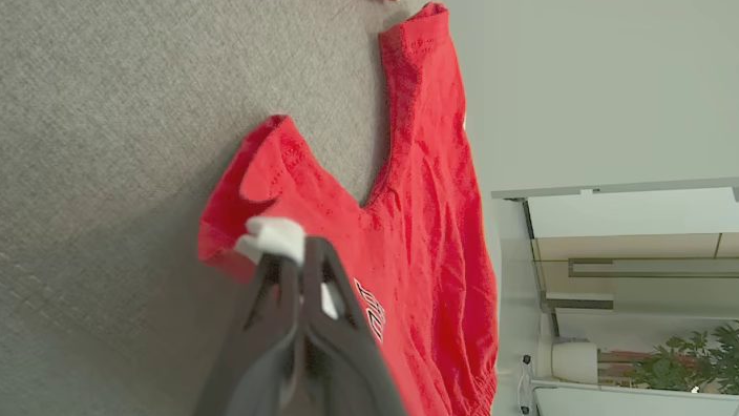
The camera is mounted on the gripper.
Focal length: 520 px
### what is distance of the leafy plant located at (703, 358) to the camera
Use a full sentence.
The distance between the lens and the leafy plant located at (703, 358) is 3.96m.

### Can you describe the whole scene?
A gripper is at the edge of a wrinkled garment that lies on a gray, fabric-like surface. The view is turned sideways, with a plain pale wall beyond the surface. Off to one side there is a doorway or glass opening, with a leafy plant near it.

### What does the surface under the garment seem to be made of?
It seems to be covered in woven fabric.

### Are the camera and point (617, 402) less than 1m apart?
No

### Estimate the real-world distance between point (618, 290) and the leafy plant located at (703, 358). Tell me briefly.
Straight-line distance, point (618, 290) to the leafy plant located at (703, 358): 0.79m.

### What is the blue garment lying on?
The garment is red; it's on a gray surface.

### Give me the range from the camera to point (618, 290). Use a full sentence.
The distance from the camera to point (618, 290) comes out to 3.89m.

